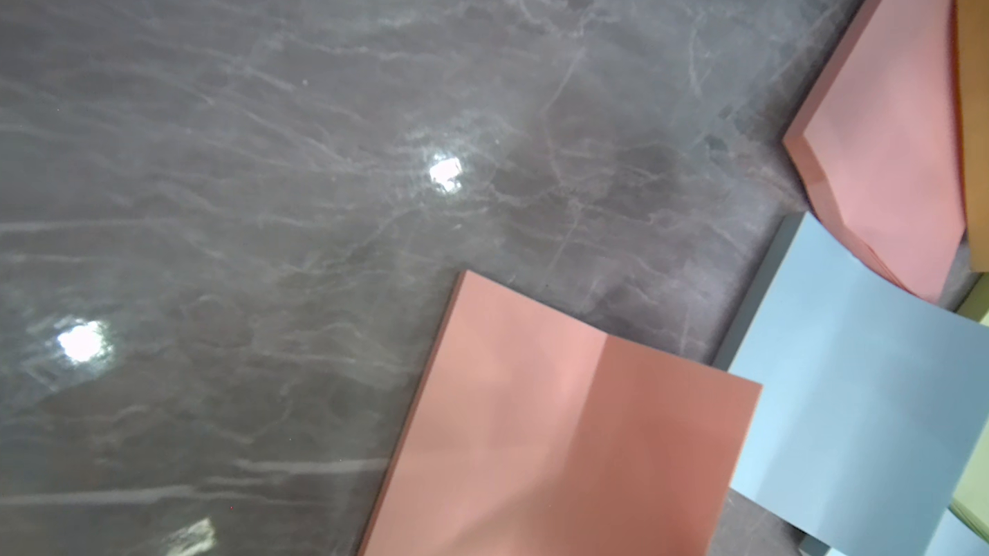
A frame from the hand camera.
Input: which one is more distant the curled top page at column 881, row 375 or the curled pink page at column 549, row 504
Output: The curled top page sits farther back.
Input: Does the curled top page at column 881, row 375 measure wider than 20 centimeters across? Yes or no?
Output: No
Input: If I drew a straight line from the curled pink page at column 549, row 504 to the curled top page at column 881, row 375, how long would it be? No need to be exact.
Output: That's roughly 11 centimeters.
